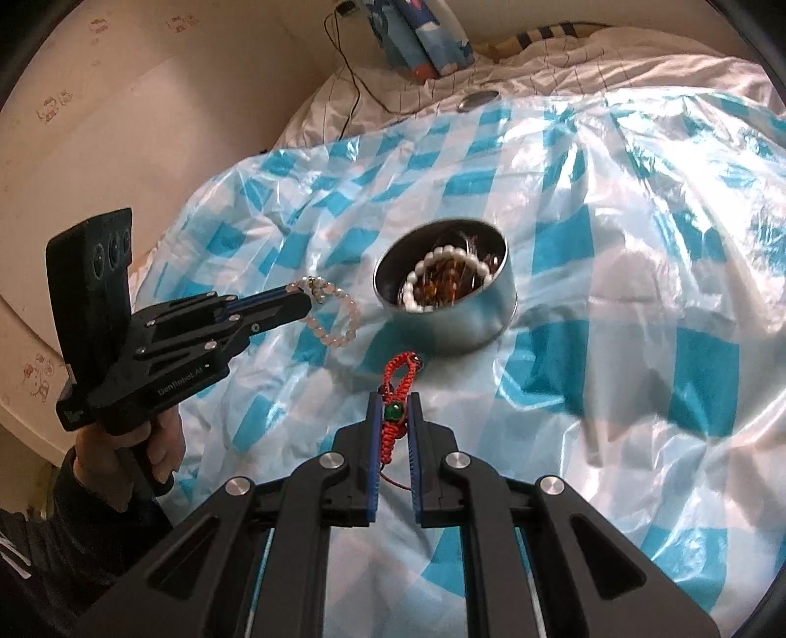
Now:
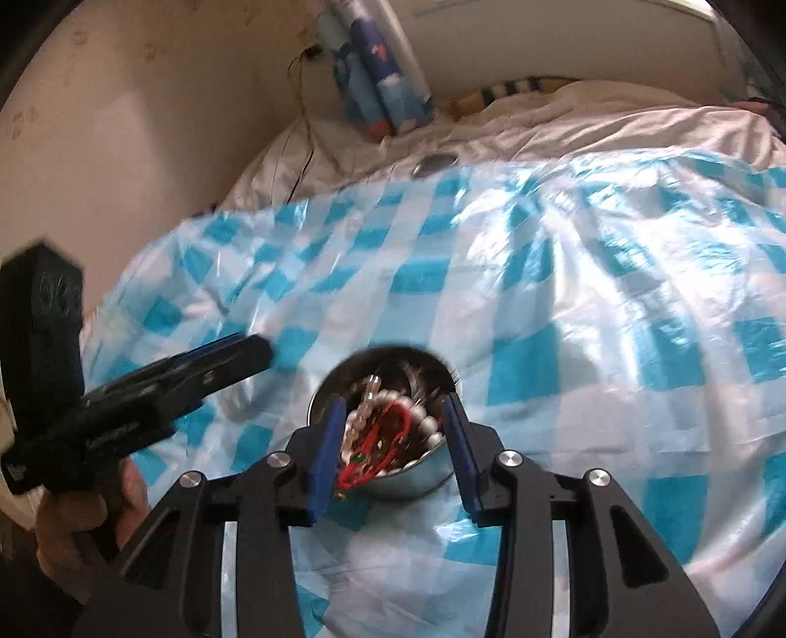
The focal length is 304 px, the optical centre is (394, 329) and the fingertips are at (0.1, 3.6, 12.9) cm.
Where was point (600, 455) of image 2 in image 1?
[631, 304]
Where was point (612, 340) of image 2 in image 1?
[638, 220]
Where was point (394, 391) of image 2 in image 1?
[451, 246]
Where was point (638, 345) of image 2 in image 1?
[661, 226]
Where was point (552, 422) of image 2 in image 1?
[588, 276]
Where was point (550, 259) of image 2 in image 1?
[582, 163]
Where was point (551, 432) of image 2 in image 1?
[587, 283]
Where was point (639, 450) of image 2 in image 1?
[666, 302]
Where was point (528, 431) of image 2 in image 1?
[566, 286]
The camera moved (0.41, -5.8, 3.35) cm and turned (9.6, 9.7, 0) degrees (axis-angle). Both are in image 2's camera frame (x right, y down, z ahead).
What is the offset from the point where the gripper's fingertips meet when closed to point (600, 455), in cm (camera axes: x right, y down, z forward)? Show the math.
Match in image 1: (631, 304)
Lens distortion: too large to triangulate
Depth ≈ 12.2 cm
Right of the camera ≈ 10.9 cm
Down from the camera ≈ 6.6 cm
Offset = (right, down, depth) - fingertips = (10.9, 6.6, 12.2) - (0.1, 3.6, 12.9) = (10.8, 3.0, -0.7) cm
Between the fingers? no
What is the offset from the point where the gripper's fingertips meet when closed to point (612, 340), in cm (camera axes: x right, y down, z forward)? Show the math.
Match in image 1: (638, 220)
Lens distortion: too large to triangulate
Depth ≈ 16.2 cm
Right of the camera ≈ 14.4 cm
Down from the camera ≈ 0.8 cm
Offset = (right, down, depth) - fingertips = (14.4, 0.8, 16.2) - (0.1, 3.6, 12.9) = (14.3, -2.8, 3.3) cm
Between the fingers? no
